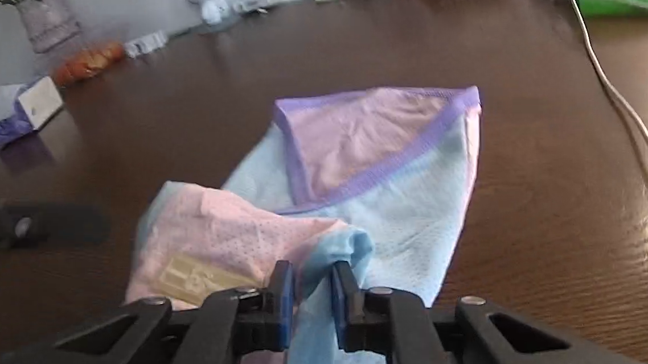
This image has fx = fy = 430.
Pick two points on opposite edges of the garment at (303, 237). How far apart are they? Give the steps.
Real size ≈ 11.1 cm
Edges: (213, 237), (458, 237)
Size in pixels = 458 − 213 = 245 px
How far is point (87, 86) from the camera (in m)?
0.76
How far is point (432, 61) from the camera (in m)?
0.35
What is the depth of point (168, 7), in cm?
84.5
